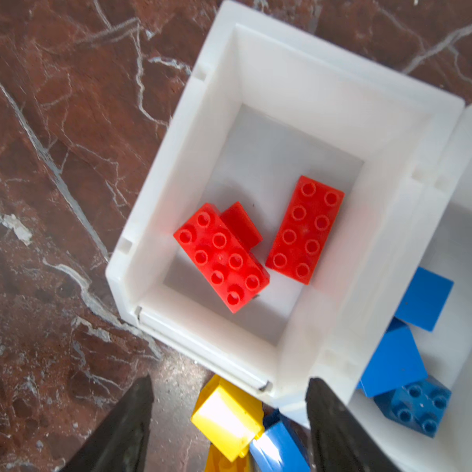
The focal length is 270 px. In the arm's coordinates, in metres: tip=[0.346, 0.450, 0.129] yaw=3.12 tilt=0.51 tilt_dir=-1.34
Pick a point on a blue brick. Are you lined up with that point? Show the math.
Blue brick: pixel (428, 290)
Spot straight below the gripper: (243, 310)
Offset right in the picture ≈ 0.113 m
Offset up in the picture ≈ 0.021 m
Picture right, in the arm's axes = (cos(yaw), sin(yaw)) = (cos(3.12), sin(3.12)) = (-1.000, 0.022)
Picture up, in the arm's axes = (-sin(yaw), cos(yaw)) = (-0.022, -1.000)
Move = offset right × picture right + offset up × picture up = 0.113 × (-1.000, 0.022) + 0.021 × (-0.022, -1.000) = (-0.113, -0.019) m
New position = tip + move = (0.346, 0.450) + (-0.113, -0.019) = (0.233, 0.431) m
Length of the move = √((-0.113)² + (-0.019)²) = 0.115 m
Lined up (within 0.02 m)? 0.115 ≥ 0.02, so no
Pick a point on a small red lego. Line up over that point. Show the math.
Small red lego: pixel (315, 200)
Spot straight below the gripper: (243, 310)
Offset right in the picture ≈ 0.049 m
Offset up in the picture ≈ 0.075 m
Picture right, in the arm's axes = (cos(yaw), sin(yaw)) = (cos(3.12), sin(3.12)) = (-1.000, 0.022)
Picture up, in the arm's axes = (-sin(yaw), cos(yaw)) = (-0.022, -1.000)
Move = offset right × picture right + offset up × picture up = 0.049 × (-1.000, 0.022) + 0.075 × (-0.022, -1.000) = (-0.051, -0.074) m
New position = tip + move = (0.346, 0.450) + (-0.051, -0.074) = (0.295, 0.376) m
Length of the move = √((-0.051)² + (-0.074)²) = 0.090 m
Already lined up (within 0.02 m)? 0.090 ≥ 0.02, so no
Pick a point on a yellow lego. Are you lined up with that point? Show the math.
Yellow lego: pixel (229, 413)
Spot straight below the gripper: (243, 310)
Offset right in the picture ≈ -0.009 m
Offset up in the picture ≈ -0.058 m
Picture right, in the arm's axes = (cos(yaw), sin(yaw)) = (cos(3.12), sin(3.12)) = (-1.000, 0.022)
Picture up, in the arm's axes = (-sin(yaw), cos(yaw)) = (-0.022, -1.000)
Move = offset right × picture right + offset up × picture up = -0.009 × (-1.000, 0.022) + (-0.058) × (-0.022, -1.000) = (0.010, 0.058) m
New position = tip + move = (0.346, 0.450) + (0.010, 0.058) = (0.356, 0.508) m
Length of the move = √(0.010² + 0.058²) = 0.059 m
Lined up (within 0.02 m)? 0.059 ≥ 0.02, so no
